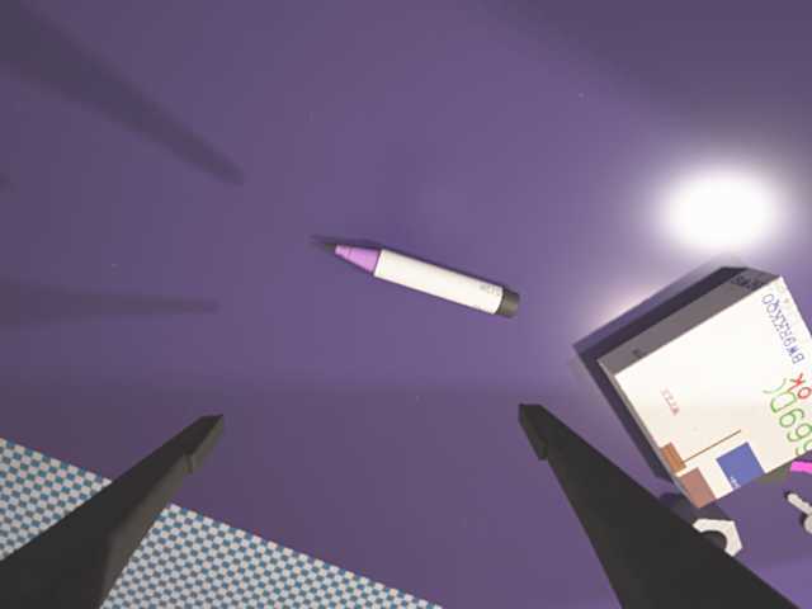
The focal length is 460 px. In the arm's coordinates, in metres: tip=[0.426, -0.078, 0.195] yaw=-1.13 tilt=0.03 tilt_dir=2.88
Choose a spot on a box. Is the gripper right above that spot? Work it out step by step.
Box: pixel (721, 386)
Going straight down, the gripper lands at: (387, 305)
Gap right in the picture ≈ 0.191 m
Gap up in the picture ≈ -0.047 m
Picture right, in the arm's axes = (cos(yaw), sin(yaw)) = (cos(-1.13), sin(-1.13)) = (0.427, -0.904)
Picture up, in the arm's axes = (-sin(yaw), cos(yaw)) = (0.904, 0.427)
Move = gap right × picture right + gap up × picture up = 0.191 × (0.427, -0.904) + (-0.047) × (0.904, 0.427) = (0.039, -0.193) m
New position = tip + move = (0.426, -0.078) + (0.039, -0.193) = (0.465, -0.271) m
Length of the move = √(0.039² + (-0.193)²) = 0.197 m
Lined up (within 0.02 m)? 0.197 ≥ 0.02, so no
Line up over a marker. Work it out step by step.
Marker: pixel (433, 279)
Going straight down, the gripper lands at: (387, 305)
Gap right in the picture ≈ 0.027 m
Gap up in the picture ≈ 0.018 m
Picture right, in the arm's axes = (cos(yaw), sin(yaw)) = (cos(-1.13), sin(-1.13)) = (0.427, -0.904)
Picture up, in the arm's axes = (-sin(yaw), cos(yaw)) = (0.904, 0.427)
Move = gap right × picture right + gap up × picture up = 0.027 × (0.427, -0.904) + 0.018 × (0.904, 0.427) = (0.028, -0.017) m
New position = tip + move = (0.426, -0.078) + (0.028, -0.017) = (0.454, -0.095) m
Length of the move = √(0.028² + (-0.017)²) = 0.033 m
Lined up before moving (within 0.02 m)? 0.033 ≥ 0.02, so no
